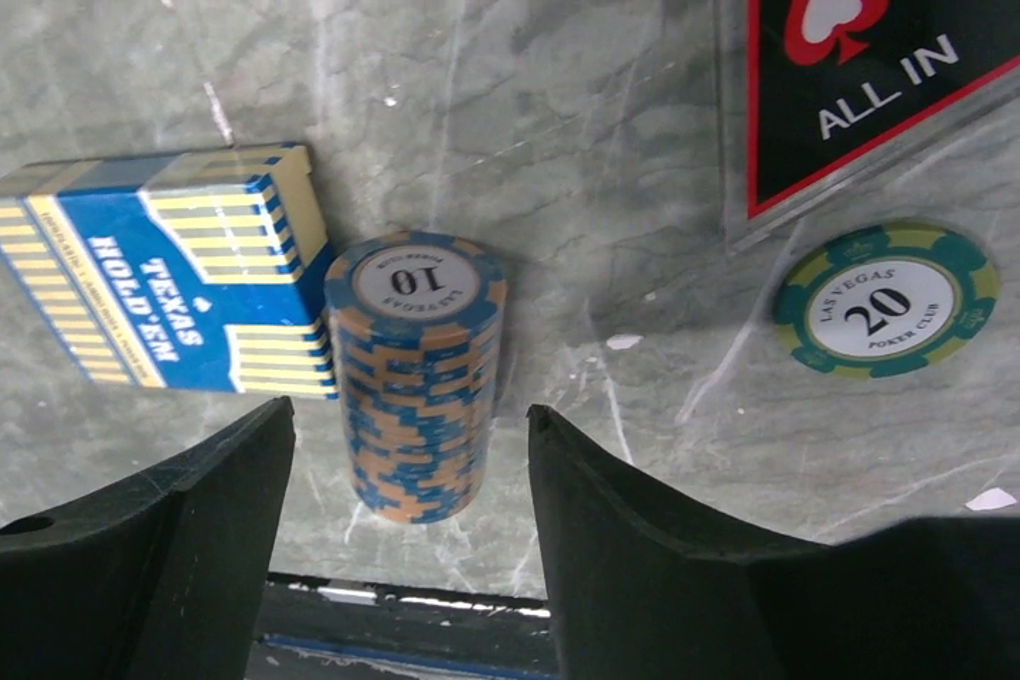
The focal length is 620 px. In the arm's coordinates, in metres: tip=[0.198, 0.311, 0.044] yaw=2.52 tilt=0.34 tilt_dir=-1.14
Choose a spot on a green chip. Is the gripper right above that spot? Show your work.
Green chip: at (884, 299)
Where the gripper would land: (406, 414)
Gap right in the image ≈ 0.097 m
Gap up in the image ≈ 0.033 m
Image right, in the arm's axes = (cos(yaw), sin(yaw)) = (cos(2.52), sin(2.52)) = (-0.813, 0.582)
Image up, in the arm's axes = (-sin(yaw), cos(yaw)) = (-0.582, -0.813)
Move = gap right × image right + gap up × image up = 0.097 × (-0.813, 0.582) + 0.033 × (-0.582, -0.813) = (-0.098, 0.030) m
New position = tip + move = (0.198, 0.311) + (-0.098, 0.030) = (0.100, 0.341) m
Distance to move = √((-0.098)² + 0.030²) = 0.102 m
Lined up (within 0.02 m)? 0.102 ≥ 0.02, so no
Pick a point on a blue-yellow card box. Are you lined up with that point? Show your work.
Blue-yellow card box: at (157, 269)
Where the gripper would land: (406, 414)
Gap right in the image ≈ -0.069 m
Gap up in the image ≈ 0.024 m
Image right, in the arm's axes = (cos(yaw), sin(yaw)) = (cos(2.52), sin(2.52)) = (-0.813, 0.582)
Image up, in the arm's axes = (-sin(yaw), cos(yaw)) = (-0.582, -0.813)
Move = gap right × image right + gap up × image up = -0.069 × (-0.813, 0.582) + 0.024 × (-0.582, -0.813) = (0.042, -0.060) m
New position = tip + move = (0.198, 0.311) + (0.042, -0.060) = (0.240, 0.251) m
Distance to move = √(0.042² + (-0.060)²) = 0.073 m
Lined up (within 0.02 m)? 0.073 ≥ 0.02, so no
